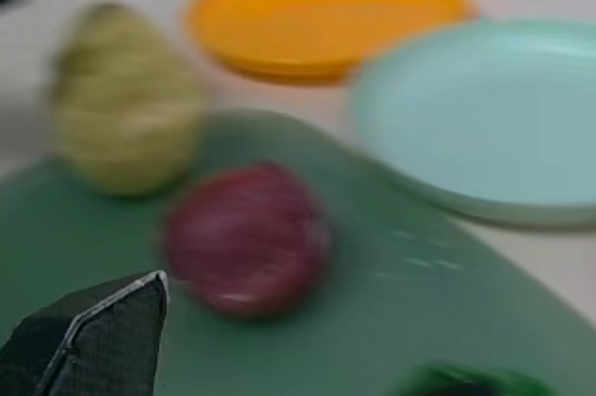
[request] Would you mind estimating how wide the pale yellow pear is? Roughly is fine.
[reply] 7 cm
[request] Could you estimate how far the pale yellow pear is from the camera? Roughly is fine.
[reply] 32 cm
